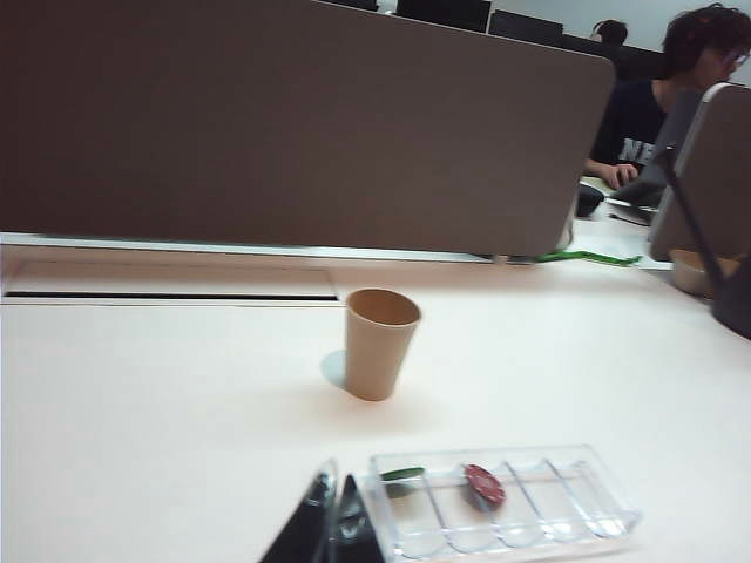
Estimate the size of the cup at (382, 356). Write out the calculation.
Real size ~ 10.6 cm
Edges: (381, 399), (384, 290)
Size in pixels = sqrt((384 - 381)**2 + (399 - 290)**2) = 109 px
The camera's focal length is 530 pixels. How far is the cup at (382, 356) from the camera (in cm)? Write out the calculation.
Distance from the camera = focal length * real size / size in pixels = 530 * 10.6 / 109 = 51.5 cm
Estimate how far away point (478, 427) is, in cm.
51.0
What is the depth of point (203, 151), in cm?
67.9
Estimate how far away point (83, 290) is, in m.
0.609
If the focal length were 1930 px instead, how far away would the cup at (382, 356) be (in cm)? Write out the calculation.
Distance from the camera = focal length * real size / size in pixels = 1930 * 10.6 / 109 = 187.7 cm
